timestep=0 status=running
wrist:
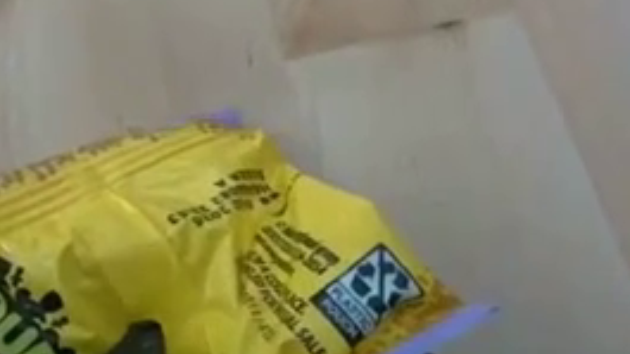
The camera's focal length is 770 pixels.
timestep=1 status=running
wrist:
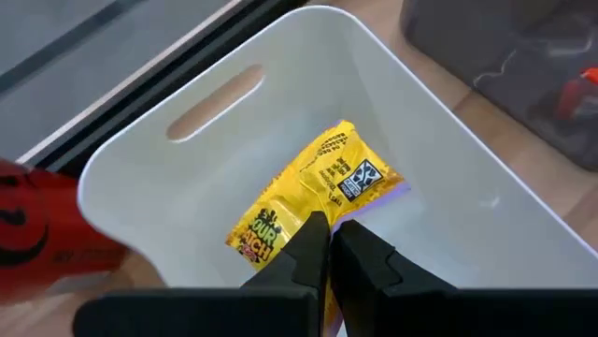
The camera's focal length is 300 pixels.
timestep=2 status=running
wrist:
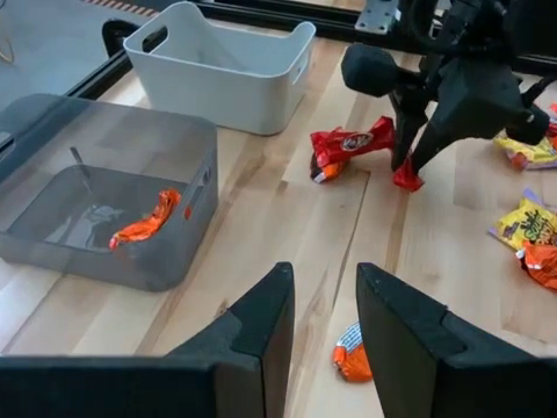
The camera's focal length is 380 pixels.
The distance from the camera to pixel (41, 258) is 30.9 centimetres.
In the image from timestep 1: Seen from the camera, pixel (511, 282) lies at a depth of 15.8 centimetres.
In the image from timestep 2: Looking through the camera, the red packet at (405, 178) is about 37.2 centimetres away.
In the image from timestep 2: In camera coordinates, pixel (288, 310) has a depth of 8.4 centimetres.
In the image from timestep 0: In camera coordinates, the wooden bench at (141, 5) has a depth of 15.2 centimetres.
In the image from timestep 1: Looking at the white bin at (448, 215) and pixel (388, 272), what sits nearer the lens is pixel (388, 272).
